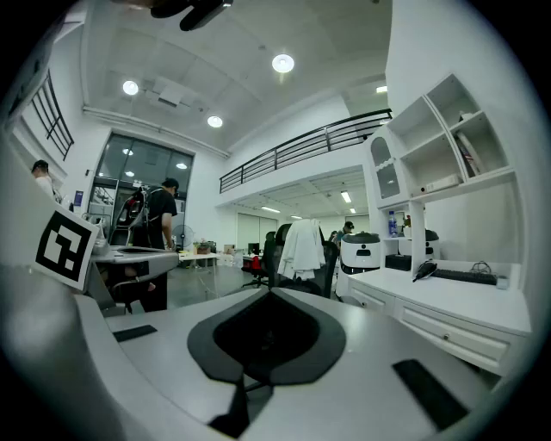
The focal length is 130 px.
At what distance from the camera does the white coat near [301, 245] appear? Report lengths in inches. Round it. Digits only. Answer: 33
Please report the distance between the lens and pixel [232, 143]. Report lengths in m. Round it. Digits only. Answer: 4.75
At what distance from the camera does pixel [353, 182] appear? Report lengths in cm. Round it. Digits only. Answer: 333
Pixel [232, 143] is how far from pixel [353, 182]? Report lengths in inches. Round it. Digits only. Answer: 187
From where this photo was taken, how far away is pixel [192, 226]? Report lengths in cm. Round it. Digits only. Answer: 410
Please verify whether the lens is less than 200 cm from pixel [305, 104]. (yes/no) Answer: no
